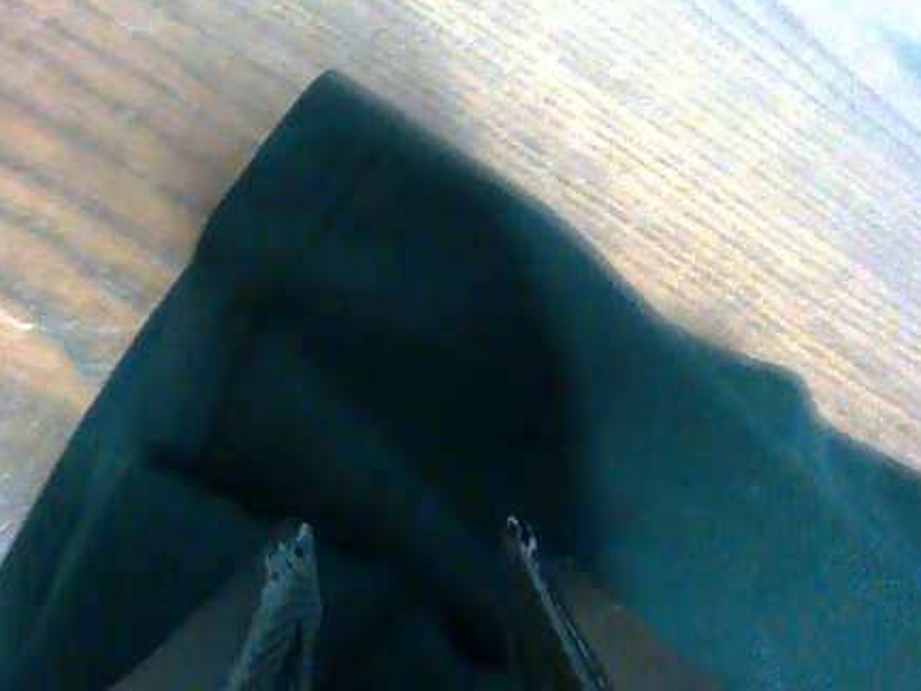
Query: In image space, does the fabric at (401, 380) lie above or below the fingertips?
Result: above
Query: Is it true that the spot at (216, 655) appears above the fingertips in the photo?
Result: no
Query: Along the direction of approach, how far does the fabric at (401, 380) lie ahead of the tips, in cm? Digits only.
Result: 5.5
